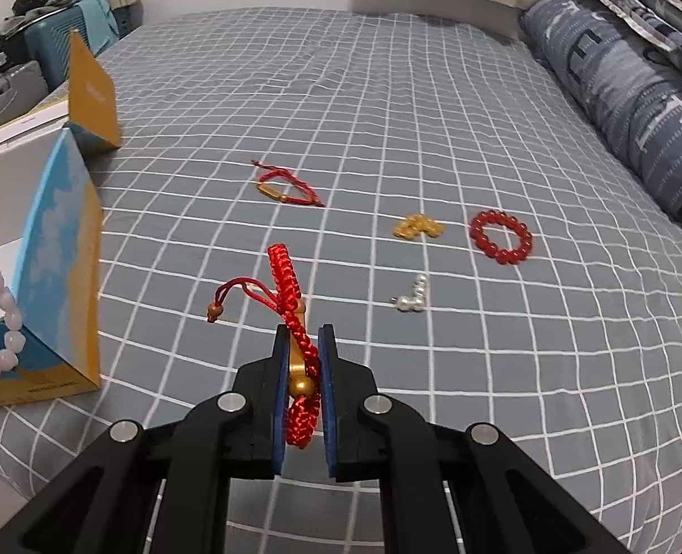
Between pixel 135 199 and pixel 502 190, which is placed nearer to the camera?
pixel 135 199

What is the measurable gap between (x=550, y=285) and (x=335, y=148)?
31.1 cm

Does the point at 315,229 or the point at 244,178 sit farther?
the point at 244,178

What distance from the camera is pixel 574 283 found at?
30.2cm

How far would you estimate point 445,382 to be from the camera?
0.240 metres

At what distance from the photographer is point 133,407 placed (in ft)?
0.678

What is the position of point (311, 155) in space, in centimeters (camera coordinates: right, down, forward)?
(-3.6, -15.4, 42.0)

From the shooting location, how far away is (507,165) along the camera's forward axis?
17.41 inches

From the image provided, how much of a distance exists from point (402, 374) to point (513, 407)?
0.307ft

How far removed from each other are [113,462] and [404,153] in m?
0.453

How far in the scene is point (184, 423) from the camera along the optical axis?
0.223ft

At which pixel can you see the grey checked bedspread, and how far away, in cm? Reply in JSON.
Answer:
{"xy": [411, 111], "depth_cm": 54.3}

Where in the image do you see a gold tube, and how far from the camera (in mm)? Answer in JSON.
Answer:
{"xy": [270, 191], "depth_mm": 357}

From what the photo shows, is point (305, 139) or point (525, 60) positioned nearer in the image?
point (305, 139)

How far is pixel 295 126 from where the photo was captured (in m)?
0.473

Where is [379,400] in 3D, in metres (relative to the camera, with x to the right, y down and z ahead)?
(0.010, 0.031, 0.082)

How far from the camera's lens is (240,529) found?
6.38 inches

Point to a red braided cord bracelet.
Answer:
[291, 301]

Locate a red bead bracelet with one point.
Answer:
(501, 237)

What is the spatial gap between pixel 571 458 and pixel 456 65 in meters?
0.853

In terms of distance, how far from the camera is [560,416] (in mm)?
221
